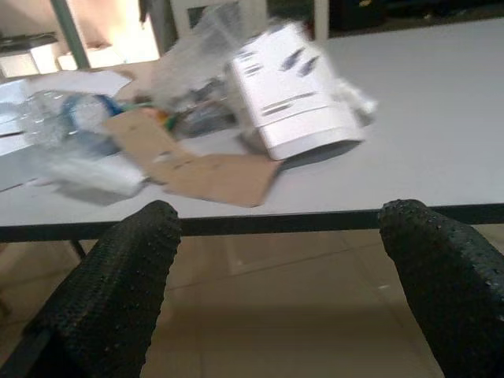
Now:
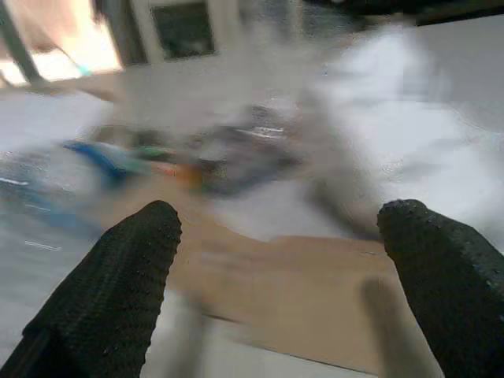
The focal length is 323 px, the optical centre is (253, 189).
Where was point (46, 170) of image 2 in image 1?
[79, 106]
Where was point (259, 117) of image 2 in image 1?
[214, 85]
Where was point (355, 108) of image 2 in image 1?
[252, 74]
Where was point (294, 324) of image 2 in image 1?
[196, 186]
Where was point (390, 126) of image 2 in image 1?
[271, 85]
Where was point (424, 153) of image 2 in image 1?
[289, 101]
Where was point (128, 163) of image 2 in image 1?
[129, 110]
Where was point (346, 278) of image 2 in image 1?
[233, 169]
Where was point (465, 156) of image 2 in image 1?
[316, 105]
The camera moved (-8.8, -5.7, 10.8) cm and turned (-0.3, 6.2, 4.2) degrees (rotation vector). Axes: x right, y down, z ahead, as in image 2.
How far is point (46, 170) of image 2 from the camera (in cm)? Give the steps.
In image 1: (79, 106)
Lens distortion: small
Corrected for the turn = (79, 106) rotated by (0.3, -6.2, -4.2) degrees = (24, 114)
Shift in y = 114 - 170 = -56 px
Pixels from centre = 114 - 189 = -75 px
Depth = (focal length * move down - pixels from centre * move ahead) / shift = (323 * (-5.7) - (-75) * 10.8) / (-56) = (-1841.1 - (-810)) / (-56) = -1031.1 / (-56) = 18.4 cm
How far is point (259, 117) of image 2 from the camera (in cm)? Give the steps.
In image 1: (214, 85)
Lens distortion: small
Corrected for the turn = (214, 85) rotated by (0.3, -6.2, -4.2) degrees = (170, 85)
Shift in x = 170 - 259 = -89 px
Pixels from centre = 170 - 253 = -83 px
Depth = (focal length * move right - pixels from centre * move ahead) / shift = (323 * (-8.8) - (-83) * 10.8) / (-89) = (-2842.4 - (-896.4)) / (-89) = -1946 / (-89) = 21.9 cm
